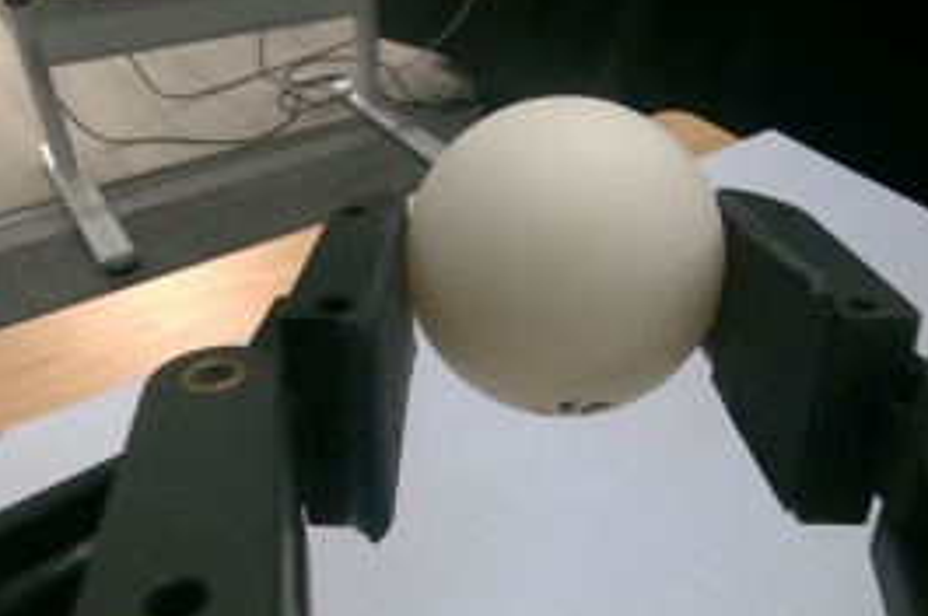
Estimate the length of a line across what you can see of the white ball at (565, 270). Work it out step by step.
Actual size ≈ 4.5 cm
Opposite edges: (565, 96), (565, 411)
Size in pixels = 411 - 96 = 315 px
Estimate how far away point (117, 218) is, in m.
1.656
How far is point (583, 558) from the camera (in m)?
0.319
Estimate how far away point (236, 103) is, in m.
2.157
